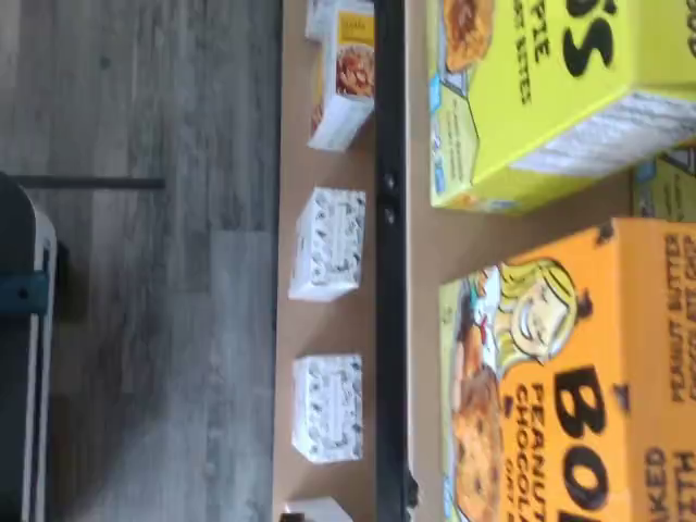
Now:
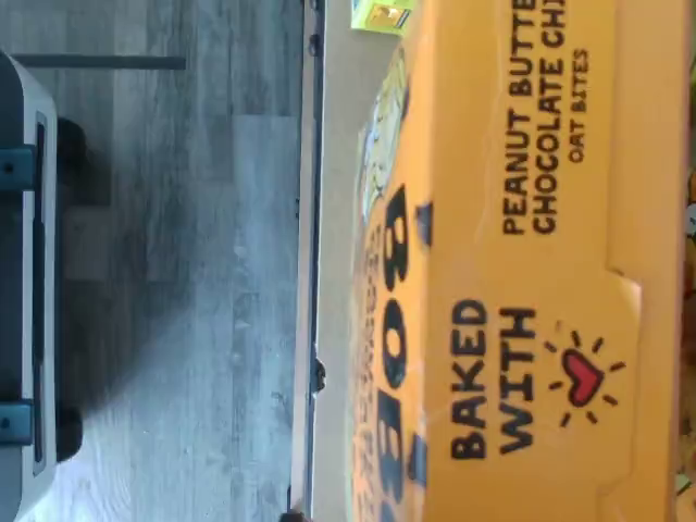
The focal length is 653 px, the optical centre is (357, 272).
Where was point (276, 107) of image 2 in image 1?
[251, 223]
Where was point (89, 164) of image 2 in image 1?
[67, 279]
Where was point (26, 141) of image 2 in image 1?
[36, 268]
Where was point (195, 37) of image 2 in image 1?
[174, 161]
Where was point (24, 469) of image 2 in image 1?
out of view
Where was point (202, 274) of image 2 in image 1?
[177, 384]
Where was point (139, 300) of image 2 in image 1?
[113, 413]
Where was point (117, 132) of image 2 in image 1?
[96, 248]
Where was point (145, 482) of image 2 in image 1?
out of view
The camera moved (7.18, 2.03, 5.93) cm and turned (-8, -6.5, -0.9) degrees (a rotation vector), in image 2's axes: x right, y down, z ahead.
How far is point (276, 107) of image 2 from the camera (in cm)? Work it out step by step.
In image 1: (251, 223)
Lens distortion: small
Corrected for the turn = (251, 223) rotated by (8, 6.5, 0.9) degrees = (326, 130)
Shift in x = 326 - 276 = 50 px
Pixels from centre = 326 - 357 = -31 px
Depth = (focal length * move right - pixels from centre * move ahead) / shift = (653 * 7.18 - (-31) * 5.93) / 50 = (4688.54 - (-183.83)) / 50 = 4872.37 / 50 = 97.4 cm
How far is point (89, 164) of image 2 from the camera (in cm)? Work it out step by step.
In image 1: (67, 279)
Lens distortion: small
Corrected for the turn = (67, 279) rotated by (8, 6.5, 0.9) degrees = (150, 185)
Shift in x = 150 - 89 = 61 px
Pixels from centre = 150 - 357 = -207 px
Depth = (focal length * move right - pixels from centre * move ahead) / shift = (653 * 7.18 - (-207) * 5.93) / 61 = (4688.54 - (-1227.51)) / 61 = 5916.05 / 61 = 97.0 cm
